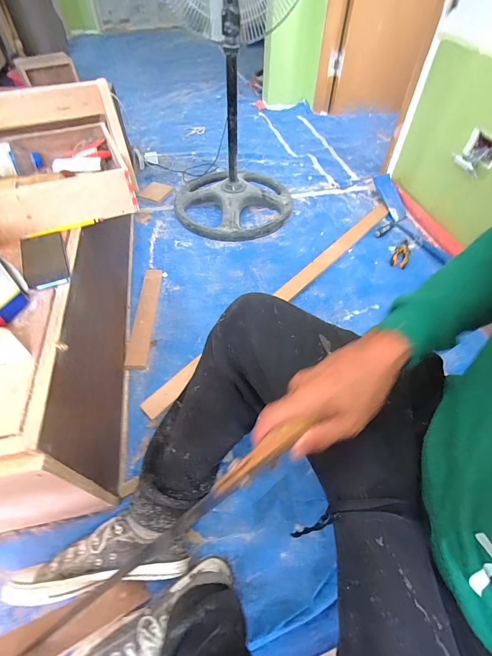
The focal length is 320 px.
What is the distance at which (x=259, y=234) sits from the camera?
1.179 m

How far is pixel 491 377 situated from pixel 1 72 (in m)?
2.751

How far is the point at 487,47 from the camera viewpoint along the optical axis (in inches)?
35.57

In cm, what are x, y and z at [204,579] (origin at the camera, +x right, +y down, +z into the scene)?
(-6.7, 40.5, 50.9)

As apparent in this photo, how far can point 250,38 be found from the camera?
3.198 feet

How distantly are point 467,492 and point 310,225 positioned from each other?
107.8 cm

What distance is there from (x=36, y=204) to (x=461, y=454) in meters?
0.746

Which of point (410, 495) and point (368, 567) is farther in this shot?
point (410, 495)

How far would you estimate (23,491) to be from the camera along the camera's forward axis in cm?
43.6

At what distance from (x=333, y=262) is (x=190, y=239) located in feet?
1.720

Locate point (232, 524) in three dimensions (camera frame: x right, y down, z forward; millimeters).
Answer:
(-27, 387, 622)

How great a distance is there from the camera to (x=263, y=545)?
1.989 ft

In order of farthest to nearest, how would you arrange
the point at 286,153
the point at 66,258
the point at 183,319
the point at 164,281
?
the point at 286,153
the point at 164,281
the point at 183,319
the point at 66,258

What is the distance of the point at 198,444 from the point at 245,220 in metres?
0.938

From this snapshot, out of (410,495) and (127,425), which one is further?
(127,425)

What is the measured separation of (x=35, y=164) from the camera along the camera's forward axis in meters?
0.711

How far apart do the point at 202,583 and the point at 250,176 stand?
1.418 meters

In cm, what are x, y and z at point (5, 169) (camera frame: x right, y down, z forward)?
(-50.9, -33.5, 66.8)

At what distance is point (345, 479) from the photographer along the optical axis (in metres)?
0.360

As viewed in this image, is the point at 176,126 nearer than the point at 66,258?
No

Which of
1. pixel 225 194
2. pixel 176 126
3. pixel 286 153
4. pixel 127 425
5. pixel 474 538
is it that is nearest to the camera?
pixel 474 538

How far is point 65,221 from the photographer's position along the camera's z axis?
63.4cm

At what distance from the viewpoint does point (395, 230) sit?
3.891 feet
